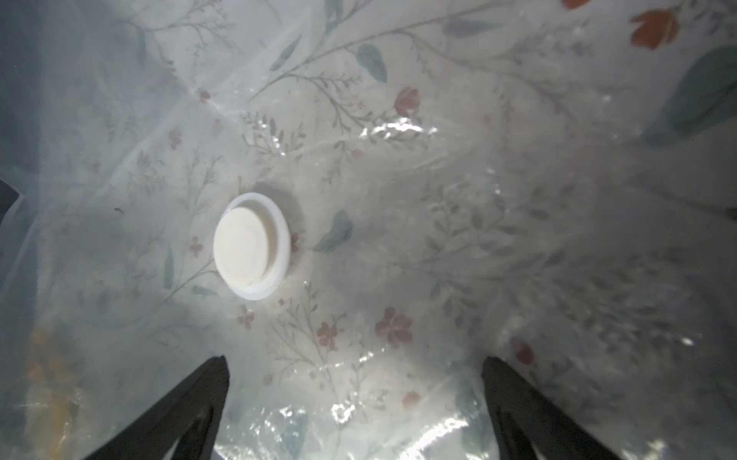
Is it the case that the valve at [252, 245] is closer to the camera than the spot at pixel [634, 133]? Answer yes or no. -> no
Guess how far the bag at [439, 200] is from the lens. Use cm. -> 11.0
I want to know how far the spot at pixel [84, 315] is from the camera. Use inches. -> 9.9
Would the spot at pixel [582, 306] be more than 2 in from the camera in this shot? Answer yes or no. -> yes
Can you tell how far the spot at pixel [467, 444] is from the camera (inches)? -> 4.0
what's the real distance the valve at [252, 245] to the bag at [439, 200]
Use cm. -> 10.6
